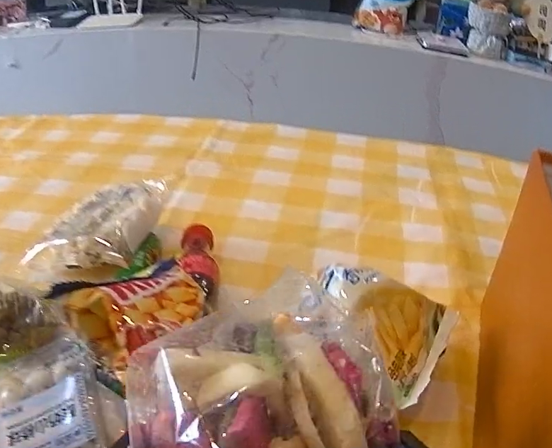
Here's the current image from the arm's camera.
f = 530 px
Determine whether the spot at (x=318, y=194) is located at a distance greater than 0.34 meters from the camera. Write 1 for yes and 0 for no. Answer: 1
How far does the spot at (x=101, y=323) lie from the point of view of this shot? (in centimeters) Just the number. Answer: 22.2
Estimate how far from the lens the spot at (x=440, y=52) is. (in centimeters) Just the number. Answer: 145.3
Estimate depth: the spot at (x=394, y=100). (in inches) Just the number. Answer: 59.9
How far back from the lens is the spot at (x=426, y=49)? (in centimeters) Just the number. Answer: 145.1
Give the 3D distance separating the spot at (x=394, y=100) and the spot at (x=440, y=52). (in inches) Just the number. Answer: 8.1
